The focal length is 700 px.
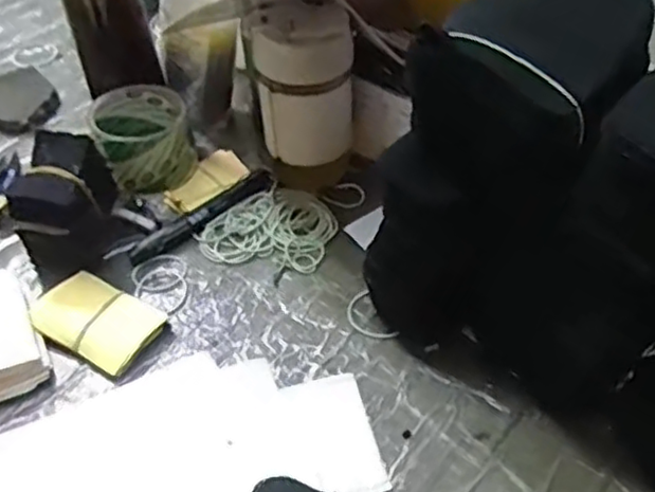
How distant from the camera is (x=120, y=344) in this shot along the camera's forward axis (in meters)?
0.542

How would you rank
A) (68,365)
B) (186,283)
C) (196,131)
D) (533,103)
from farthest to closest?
(196,131) > (186,283) > (68,365) > (533,103)

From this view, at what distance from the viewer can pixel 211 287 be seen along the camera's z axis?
0.590m

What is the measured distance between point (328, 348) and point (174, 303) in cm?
13.4

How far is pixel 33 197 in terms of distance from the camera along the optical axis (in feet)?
1.775

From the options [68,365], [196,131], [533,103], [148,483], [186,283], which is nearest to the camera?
[533,103]

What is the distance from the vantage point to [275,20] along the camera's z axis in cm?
57.0

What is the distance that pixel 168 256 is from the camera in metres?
0.609

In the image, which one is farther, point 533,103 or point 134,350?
point 134,350

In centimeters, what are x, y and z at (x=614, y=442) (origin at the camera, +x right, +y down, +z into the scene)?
(19.1, 13.2, 45.6)

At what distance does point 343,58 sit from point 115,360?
0.979 ft

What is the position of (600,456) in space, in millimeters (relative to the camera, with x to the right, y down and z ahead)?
(185, 143, 465)

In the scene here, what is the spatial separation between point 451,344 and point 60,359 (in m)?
0.295

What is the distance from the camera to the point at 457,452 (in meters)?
0.480

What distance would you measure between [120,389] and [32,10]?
0.594 m

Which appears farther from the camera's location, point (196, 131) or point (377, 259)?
point (196, 131)

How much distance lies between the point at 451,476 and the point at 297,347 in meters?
0.153

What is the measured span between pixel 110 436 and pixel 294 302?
170 millimetres

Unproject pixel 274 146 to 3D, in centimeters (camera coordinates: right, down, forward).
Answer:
(-4.7, -8.8, 63.0)

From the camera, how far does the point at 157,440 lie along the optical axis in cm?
49.2

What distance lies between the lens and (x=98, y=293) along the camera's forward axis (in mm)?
561

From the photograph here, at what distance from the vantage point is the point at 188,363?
53.3 cm

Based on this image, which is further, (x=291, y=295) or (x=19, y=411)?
(x=291, y=295)
